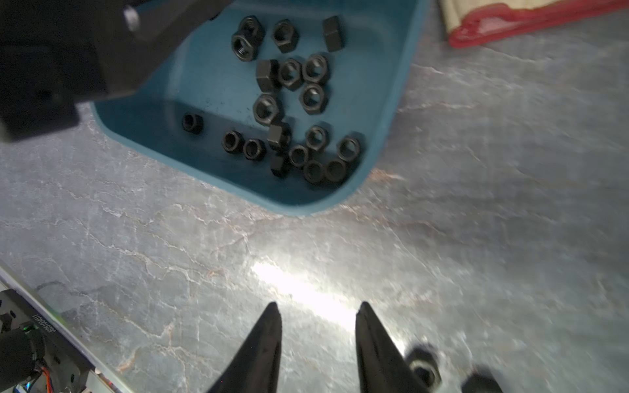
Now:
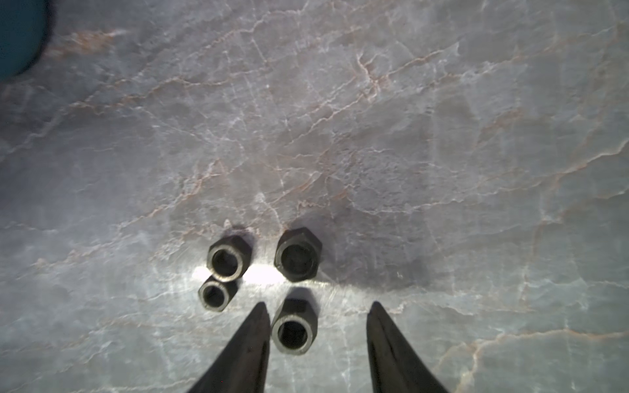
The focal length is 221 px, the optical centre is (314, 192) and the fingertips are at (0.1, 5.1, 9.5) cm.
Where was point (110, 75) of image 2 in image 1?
[378, 200]
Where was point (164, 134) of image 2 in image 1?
[401, 254]
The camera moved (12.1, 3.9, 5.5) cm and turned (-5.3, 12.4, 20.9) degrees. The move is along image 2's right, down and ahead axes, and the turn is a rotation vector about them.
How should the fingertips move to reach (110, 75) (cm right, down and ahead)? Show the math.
In image 1: (378, 200)
Lens distortion: small
Corrected for the turn = (378, 200) rotated by (5.3, -12.4, -20.9) degrees = (325, 166)
Parallax in x = 325 - 110 = 215 px
Pixels from centre = 325 - 314 = 11 px
Depth = (focal length * move right - pixels from centre * move ahead) / parallax = (221 * 12.1 - 11 * 5.5) / 215 = (2674.1 - 60.5) / 215 = 2613.6 / 215 = 12.2 cm
Right of the camera ≈ -11.4 cm
Down from the camera ≈ -6.0 cm
From the fingertips = (right, down, depth) - fingertips = (-11.4, -6.0, 12.2) - (0.1, 5.1, 9.5) = (-11.5, -11.1, 2.7) cm
Would the fingertips close on that exact spot? no
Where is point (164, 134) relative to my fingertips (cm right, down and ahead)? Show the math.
In image 1: (401, 254)
Lens distortion: small
Corrected for the turn = (401, 254) rotated by (5.3, -12.4, -20.9) degrees = (361, 206)
Parallax in x = 361 - 164 = 197 px
Pixels from centre = 361 - 314 = 47 px
Depth = (focal length * move right - pixels from centre * move ahead) / parallax = (221 * 12.1 - 47 * 5.5) / 197 = (2674.1 - 258.5) / 197 = 2415.6 / 197 = 12.3 cm
Right of the camera ≈ -8.4 cm
Down from the camera ≈ -3.0 cm
From the fingertips = (right, down, depth) - fingertips = (-8.4, -3.0, 12.3) - (0.1, 5.1, 9.5) = (-8.5, -8.1, 2.8) cm
Would the fingertips close on that exact spot? no
